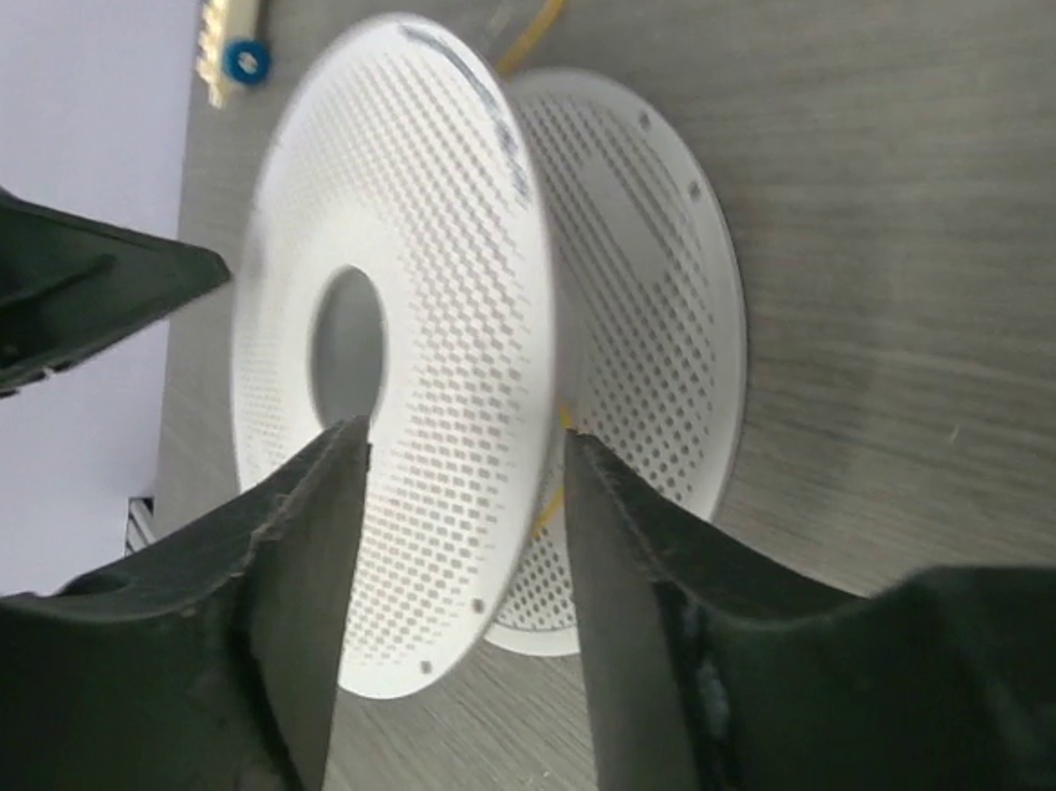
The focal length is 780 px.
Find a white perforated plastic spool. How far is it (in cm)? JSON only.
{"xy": [396, 195], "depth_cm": 21.2}
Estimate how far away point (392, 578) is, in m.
0.203
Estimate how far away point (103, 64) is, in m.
0.660
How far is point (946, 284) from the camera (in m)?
0.158
